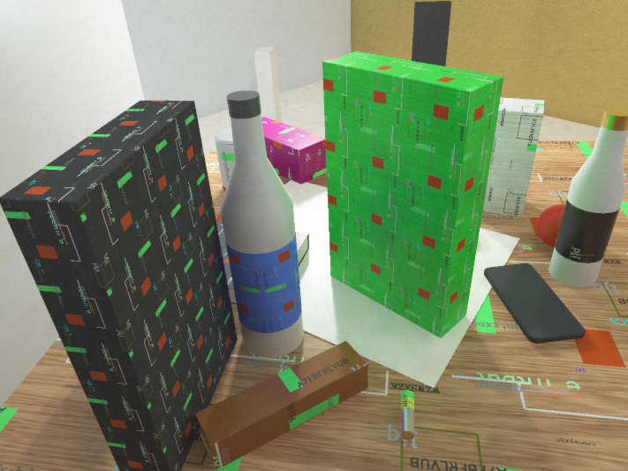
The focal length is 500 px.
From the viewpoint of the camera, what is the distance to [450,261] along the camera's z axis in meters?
0.54

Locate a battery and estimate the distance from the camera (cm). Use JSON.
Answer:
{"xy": [407, 414], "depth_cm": 49.9}

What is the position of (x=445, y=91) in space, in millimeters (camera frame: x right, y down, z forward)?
(120, -132, 458)

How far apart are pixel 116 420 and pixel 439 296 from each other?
0.36 m

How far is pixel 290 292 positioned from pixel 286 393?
10.9cm

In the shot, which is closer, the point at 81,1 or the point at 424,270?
the point at 424,270

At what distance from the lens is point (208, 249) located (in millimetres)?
511

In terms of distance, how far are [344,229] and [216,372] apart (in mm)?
237

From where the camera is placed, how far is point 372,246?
62.2 centimetres

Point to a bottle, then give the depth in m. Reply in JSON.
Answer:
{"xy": [261, 239], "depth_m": 0.499}

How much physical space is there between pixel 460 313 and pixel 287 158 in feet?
1.57

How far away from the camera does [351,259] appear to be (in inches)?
26.09

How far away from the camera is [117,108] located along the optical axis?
1.09 metres

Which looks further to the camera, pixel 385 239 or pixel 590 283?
pixel 590 283

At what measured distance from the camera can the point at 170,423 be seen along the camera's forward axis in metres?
0.45

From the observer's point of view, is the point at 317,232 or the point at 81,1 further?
the point at 81,1

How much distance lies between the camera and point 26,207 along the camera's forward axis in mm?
309

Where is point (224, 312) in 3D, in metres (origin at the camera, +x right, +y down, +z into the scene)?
(-0.102, 0.088, 0.568)

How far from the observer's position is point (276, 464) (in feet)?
1.56

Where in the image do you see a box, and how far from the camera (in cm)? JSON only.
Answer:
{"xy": [133, 278], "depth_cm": 37.0}
